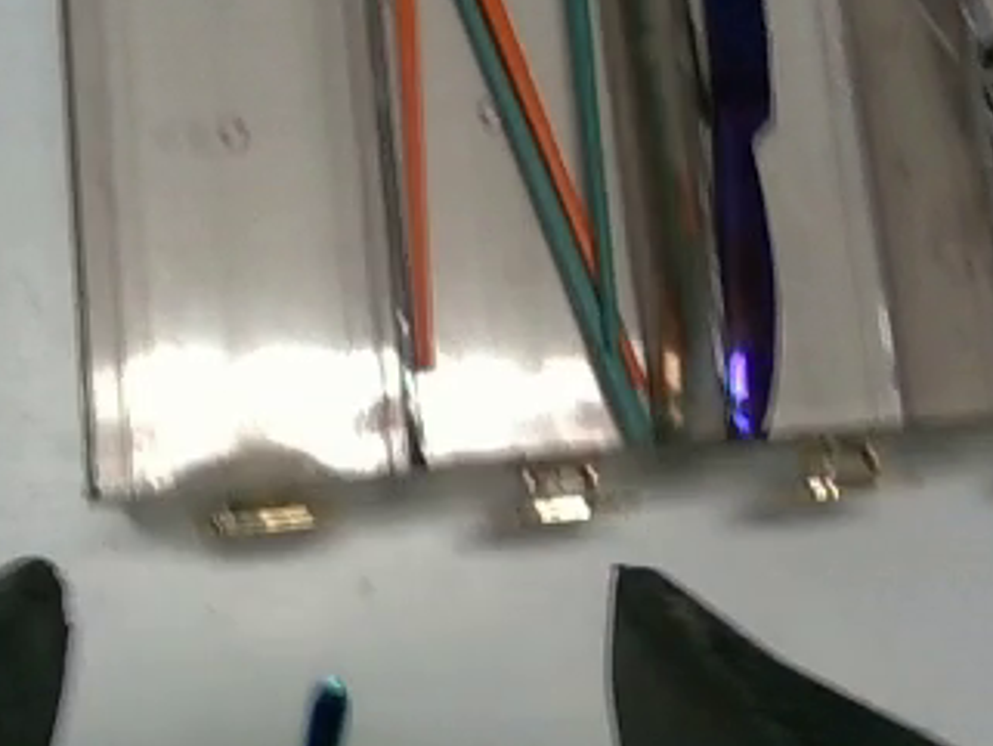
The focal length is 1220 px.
Any dark blue-purple knife in view?
Yes.
